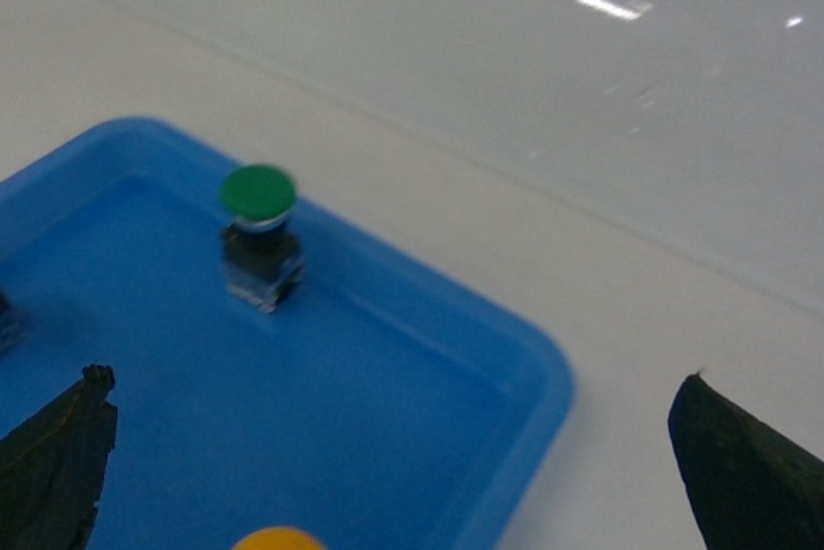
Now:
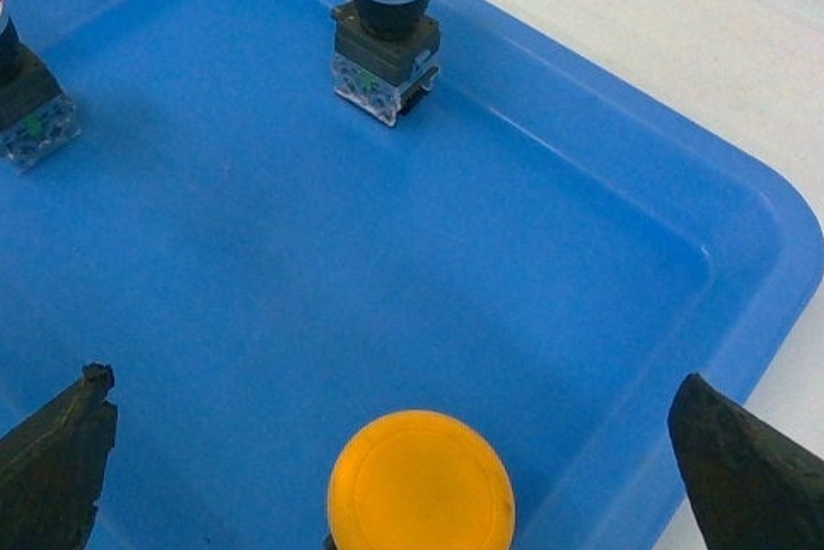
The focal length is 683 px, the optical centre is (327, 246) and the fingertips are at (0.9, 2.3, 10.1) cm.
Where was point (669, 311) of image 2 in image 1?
[481, 439]
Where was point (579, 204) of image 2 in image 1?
[413, 361]
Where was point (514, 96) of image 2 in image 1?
[361, 282]
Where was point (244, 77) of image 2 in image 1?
[155, 280]
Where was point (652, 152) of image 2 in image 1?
[460, 319]
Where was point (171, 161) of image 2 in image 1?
[98, 352]
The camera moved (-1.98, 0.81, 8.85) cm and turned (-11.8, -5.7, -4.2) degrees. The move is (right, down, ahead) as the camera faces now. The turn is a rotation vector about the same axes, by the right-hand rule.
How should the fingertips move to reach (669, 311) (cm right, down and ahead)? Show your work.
Match in image 1: (481, 439)
Lens distortion: small
Without the rotation = (481, 439) rotated by (11.8, 5.7, 4.2) degrees = (538, 310)
Shift in x = 538 - 669 = -131 px
Pixels from centre = 538 - 327 = 211 px
Depth = (focal length · move right - pixels from centre · move ahead) / shift = (683 · (-1.98) - 211 · 8.85) / (-131) = (-1352.34 - 1867.35) / (-131) = -3219.69 / (-131) = 24.6 cm
Right of the camera = (x - centre x) · depth / focal length = (669 - 327) · 24.6 / 683 = 12.3 cm
Down from the camera = (y - centre y) · depth / focal length = (311 - 246) · 24.6 / 683 = 2.3 cm
Offset = (right, down, depth) - fingertips = (12.3, 2.3, 24.6) - (0.9, 2.3, 10.1) = (11.4, 0.0, 14.5) cm
Would the fingertips close on that exact spot? no
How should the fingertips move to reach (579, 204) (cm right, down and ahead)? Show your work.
Match in image 1: (413, 361)
Lens distortion: small
Without the rotation = (413, 361) rotated by (11.8, 5.7, 4.2) degrees = (478, 229)
Shift in x = 478 - 579 = -101 px
Pixels from centre = 478 - 327 = 151 px
Depth = (focal length · move right - pixels from centre · move ahead) / shift = (683 · (-1.98) - 151 · 8.85) / (-101) = (-1352.34 - 1336.35) / (-101) = -2688.69 / (-101) = 26.6 cm
Right of the camera = (x - centre x) · depth / focal length = (579 - 327) · 26.6 / 683 = 9.8 cm
Down from the camera = (y - centre y) · depth / focal length = (204 - 246) · 26.6 / 683 = -1.6 cm
Offset = (right, down, depth) - fingertips = (9.8, -1.6, 26.6) - (0.9, 2.3, 10.1) = (8.9, -3.9, 16.5) cm
Would the fingertips close on that exact spot? no
